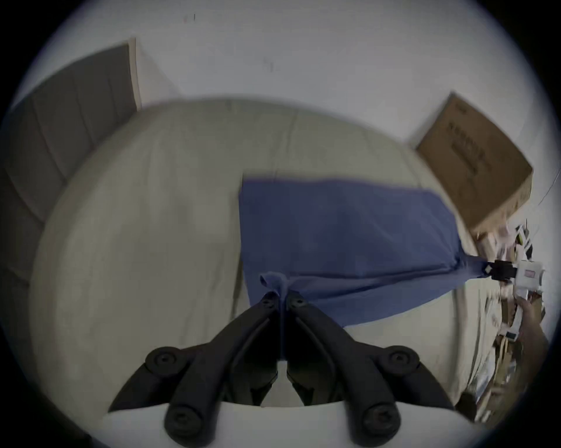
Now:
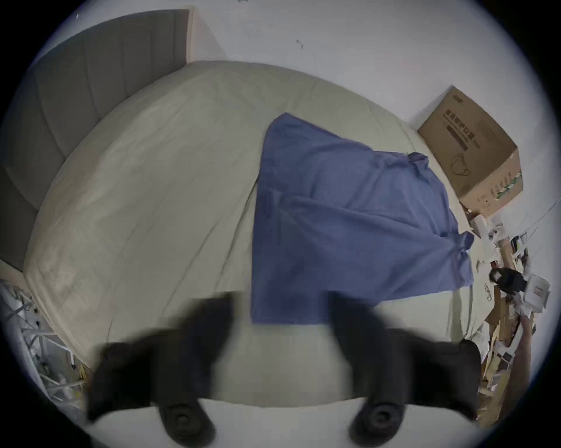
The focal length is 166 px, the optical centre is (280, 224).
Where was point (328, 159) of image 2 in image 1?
hidden
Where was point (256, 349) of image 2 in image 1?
out of view
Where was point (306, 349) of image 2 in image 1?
out of view
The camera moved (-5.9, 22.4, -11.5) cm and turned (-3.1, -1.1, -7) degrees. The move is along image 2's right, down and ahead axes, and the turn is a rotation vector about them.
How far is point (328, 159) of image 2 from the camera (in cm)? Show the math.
In image 1: hidden, so can't triangulate
Estimated depth ≈ 28.3 cm
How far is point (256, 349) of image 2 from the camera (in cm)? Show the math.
In image 1: out of view, so can't triangulate
Estimated depth ≈ 13.5 cm
